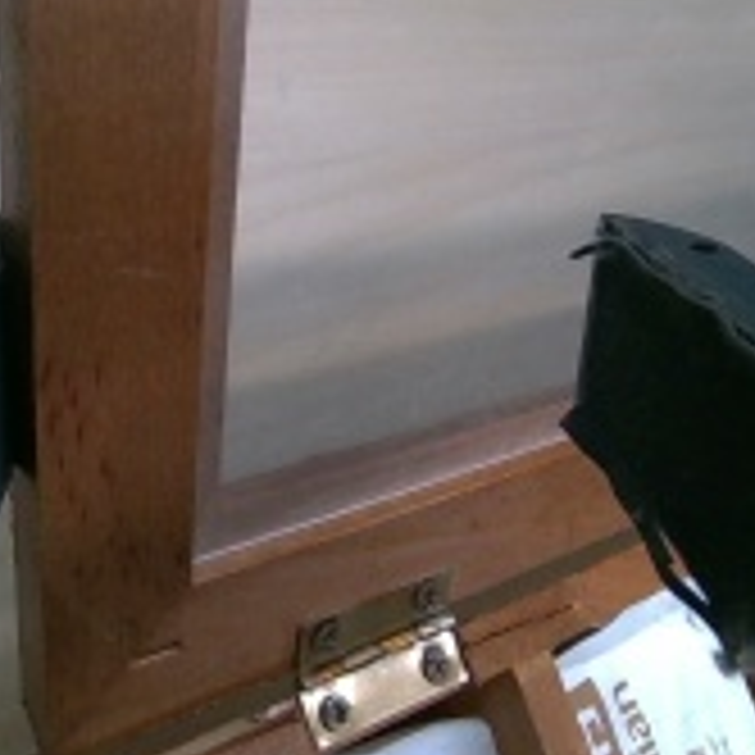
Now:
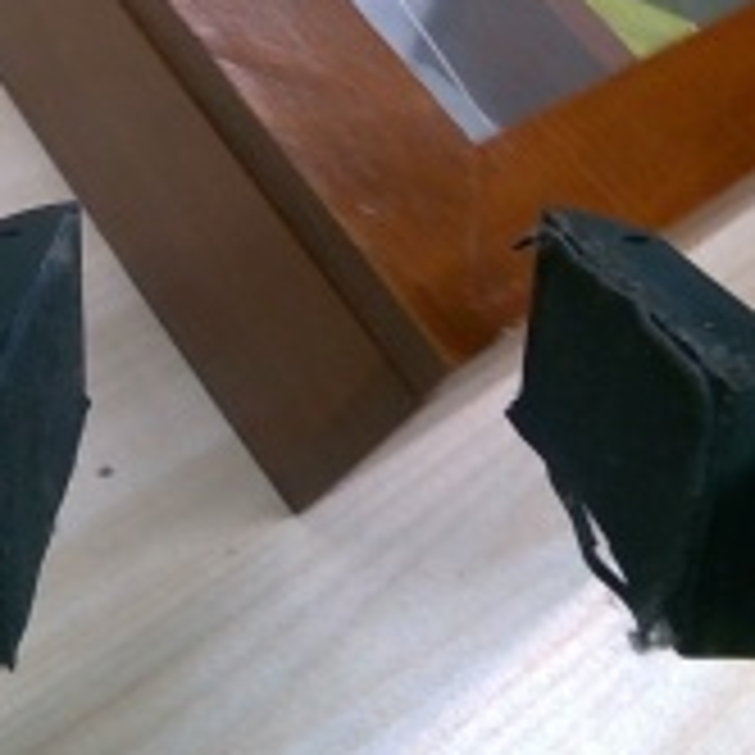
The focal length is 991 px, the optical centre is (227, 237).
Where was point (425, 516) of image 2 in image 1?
out of view
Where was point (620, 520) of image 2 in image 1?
on the gripper
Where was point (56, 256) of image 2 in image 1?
on the gripper
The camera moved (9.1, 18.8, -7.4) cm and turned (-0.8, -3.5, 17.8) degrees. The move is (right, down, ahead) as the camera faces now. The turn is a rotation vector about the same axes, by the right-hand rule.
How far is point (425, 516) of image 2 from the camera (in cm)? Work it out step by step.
In image 1: out of view, so can't triangulate
Depth ≈ 16.2 cm
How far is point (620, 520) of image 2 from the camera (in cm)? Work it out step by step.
In image 1: it moves with the camera, so can't triangulate
Depth ≈ 8.4 cm
